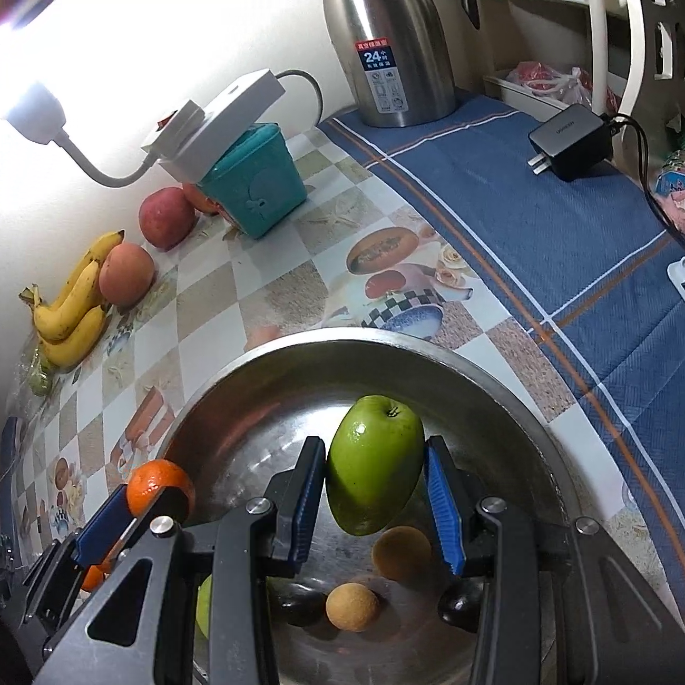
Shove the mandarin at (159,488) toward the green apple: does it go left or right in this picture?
right
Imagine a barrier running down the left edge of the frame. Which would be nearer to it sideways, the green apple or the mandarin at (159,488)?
the mandarin
